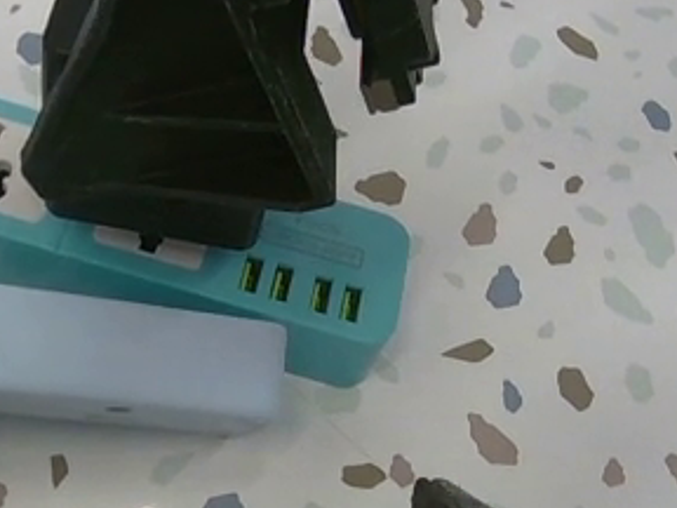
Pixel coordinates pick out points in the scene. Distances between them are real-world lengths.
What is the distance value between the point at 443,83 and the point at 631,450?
16.0cm

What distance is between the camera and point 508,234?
35.0cm

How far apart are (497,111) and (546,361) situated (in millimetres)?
110

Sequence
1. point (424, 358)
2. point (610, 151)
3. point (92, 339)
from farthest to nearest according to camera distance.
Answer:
point (610, 151) > point (424, 358) > point (92, 339)

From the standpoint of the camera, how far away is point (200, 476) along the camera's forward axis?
0.267 metres

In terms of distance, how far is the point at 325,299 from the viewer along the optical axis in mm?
281

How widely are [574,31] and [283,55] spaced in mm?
278

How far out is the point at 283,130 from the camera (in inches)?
7.60

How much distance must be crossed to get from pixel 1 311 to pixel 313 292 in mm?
97

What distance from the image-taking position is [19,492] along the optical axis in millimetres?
249

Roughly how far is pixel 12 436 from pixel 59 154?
9.5 centimetres

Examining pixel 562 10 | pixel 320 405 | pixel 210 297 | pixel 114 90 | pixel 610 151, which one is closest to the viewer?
pixel 114 90

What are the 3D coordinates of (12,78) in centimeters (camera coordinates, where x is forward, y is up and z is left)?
(32.6, 6.3, 11.8)

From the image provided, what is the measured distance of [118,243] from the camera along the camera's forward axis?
0.265 m

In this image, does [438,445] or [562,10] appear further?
[562,10]

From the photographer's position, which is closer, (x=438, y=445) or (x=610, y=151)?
(x=438, y=445)

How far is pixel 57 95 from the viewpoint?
0.643 feet

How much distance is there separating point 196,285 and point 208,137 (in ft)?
0.241

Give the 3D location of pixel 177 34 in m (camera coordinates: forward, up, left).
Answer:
(0.181, 0.043, 0.032)

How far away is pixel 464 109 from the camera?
378mm

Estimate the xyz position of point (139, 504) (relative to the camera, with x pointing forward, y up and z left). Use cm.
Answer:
(25.7, -7.3, 5.8)

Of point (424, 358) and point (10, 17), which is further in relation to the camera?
point (10, 17)

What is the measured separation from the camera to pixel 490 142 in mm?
372
